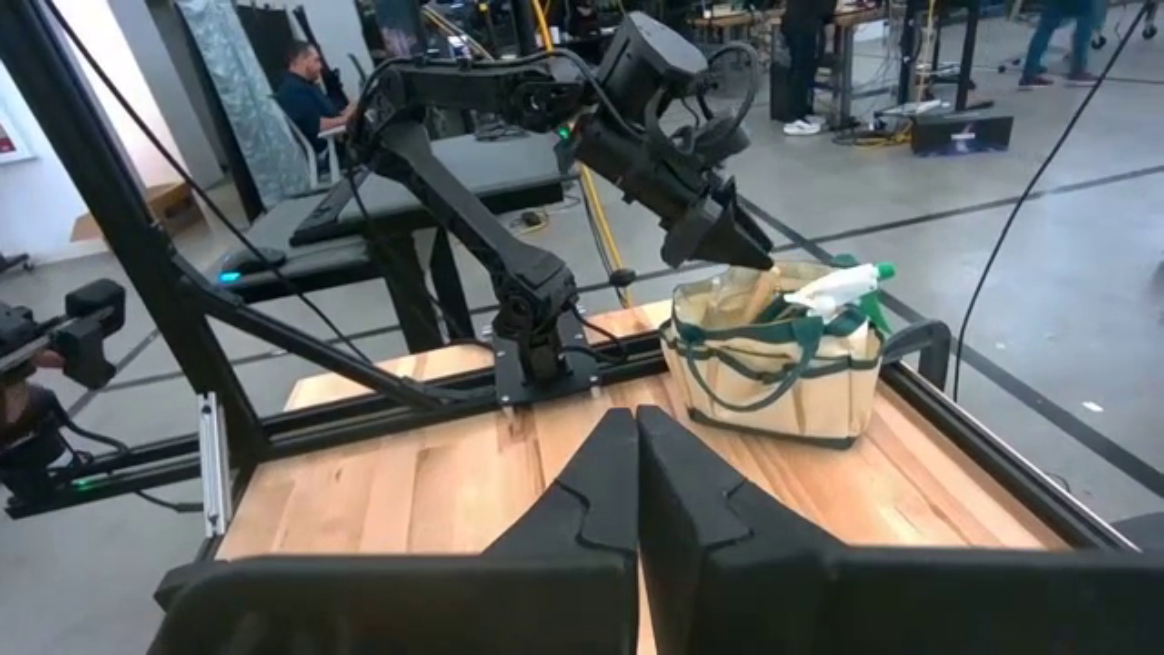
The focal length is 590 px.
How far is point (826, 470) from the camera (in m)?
0.551
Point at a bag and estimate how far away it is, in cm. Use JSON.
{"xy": [773, 375], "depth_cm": 53.6}
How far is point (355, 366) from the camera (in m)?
0.665
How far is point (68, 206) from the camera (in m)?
4.670
